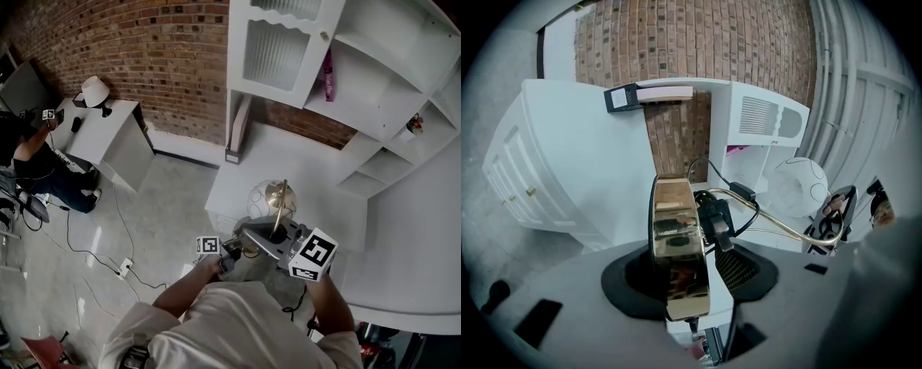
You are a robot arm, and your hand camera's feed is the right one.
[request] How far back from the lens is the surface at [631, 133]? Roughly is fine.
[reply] Approximately 0.51 metres.
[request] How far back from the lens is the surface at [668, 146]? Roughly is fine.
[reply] Approximately 0.81 metres.
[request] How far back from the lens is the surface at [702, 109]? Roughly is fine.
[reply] Approximately 0.68 metres.
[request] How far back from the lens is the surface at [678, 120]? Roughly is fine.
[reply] Approximately 0.71 metres.
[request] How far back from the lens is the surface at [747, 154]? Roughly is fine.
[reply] Approximately 0.83 metres.
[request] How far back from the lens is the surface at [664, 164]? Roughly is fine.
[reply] Approximately 0.89 metres.
